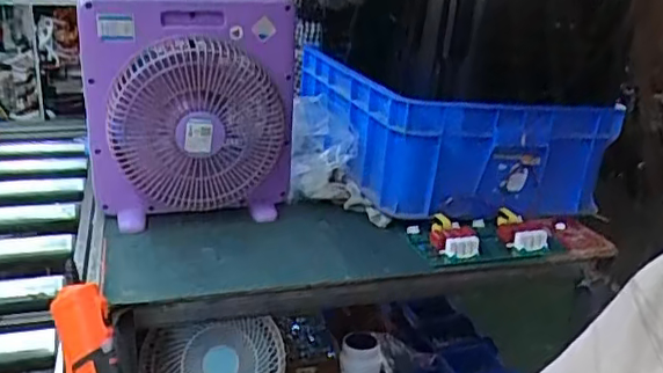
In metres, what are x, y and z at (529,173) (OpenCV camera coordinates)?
(0.327, -0.022, 1.097)

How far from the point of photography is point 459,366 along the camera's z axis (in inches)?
50.71

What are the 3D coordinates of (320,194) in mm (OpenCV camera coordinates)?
(-19, 13, 1131)

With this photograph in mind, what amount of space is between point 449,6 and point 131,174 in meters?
0.551

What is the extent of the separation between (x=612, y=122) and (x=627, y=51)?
0.119m

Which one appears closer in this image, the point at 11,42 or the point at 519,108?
the point at 519,108

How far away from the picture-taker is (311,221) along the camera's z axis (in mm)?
1076

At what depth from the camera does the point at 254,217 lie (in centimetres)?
106.2

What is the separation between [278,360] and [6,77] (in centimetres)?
96.2

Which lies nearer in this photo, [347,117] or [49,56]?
[347,117]

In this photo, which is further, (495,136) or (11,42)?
(11,42)

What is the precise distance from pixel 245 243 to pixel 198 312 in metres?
0.147

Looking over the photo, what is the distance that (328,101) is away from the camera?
1195 millimetres

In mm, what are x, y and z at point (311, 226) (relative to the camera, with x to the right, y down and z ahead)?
(-32, 64, 1054)

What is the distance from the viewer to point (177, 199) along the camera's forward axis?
1007 millimetres

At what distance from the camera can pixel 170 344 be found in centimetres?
92.8

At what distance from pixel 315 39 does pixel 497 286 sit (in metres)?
0.803

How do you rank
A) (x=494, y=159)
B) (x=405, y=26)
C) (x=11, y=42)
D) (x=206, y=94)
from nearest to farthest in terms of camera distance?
(x=206, y=94)
(x=494, y=159)
(x=405, y=26)
(x=11, y=42)

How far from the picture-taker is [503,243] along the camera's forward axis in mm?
996

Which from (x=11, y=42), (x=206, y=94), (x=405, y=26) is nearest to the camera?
(x=206, y=94)

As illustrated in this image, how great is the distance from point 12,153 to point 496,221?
1057 millimetres

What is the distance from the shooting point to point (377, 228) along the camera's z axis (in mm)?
1059

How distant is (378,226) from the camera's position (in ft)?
3.493
